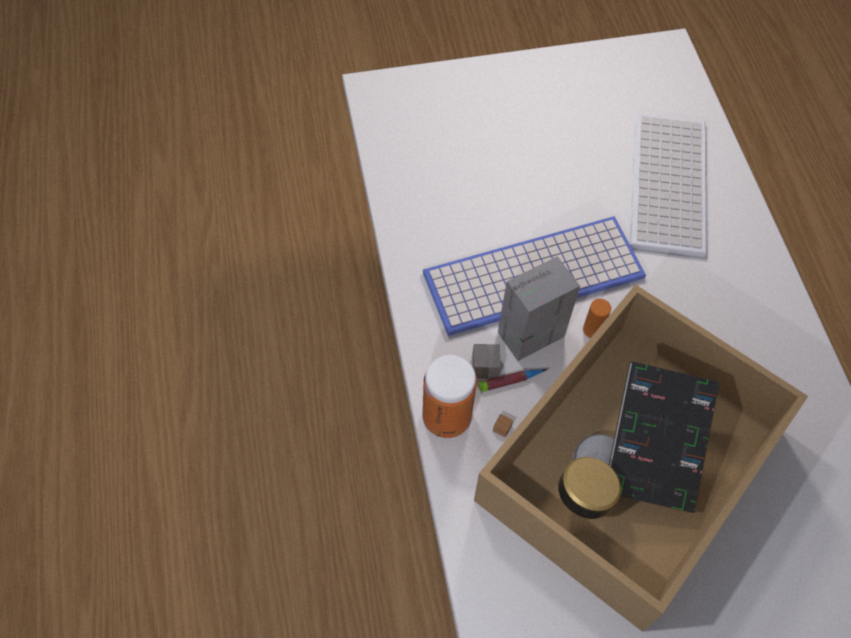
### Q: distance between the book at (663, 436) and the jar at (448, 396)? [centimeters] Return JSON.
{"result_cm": 33}

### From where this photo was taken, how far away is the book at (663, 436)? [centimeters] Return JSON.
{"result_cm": 138}

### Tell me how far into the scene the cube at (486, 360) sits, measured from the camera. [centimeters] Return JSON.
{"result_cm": 147}

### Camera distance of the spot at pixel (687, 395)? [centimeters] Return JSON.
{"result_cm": 138}

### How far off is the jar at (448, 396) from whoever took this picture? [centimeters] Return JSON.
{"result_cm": 132}

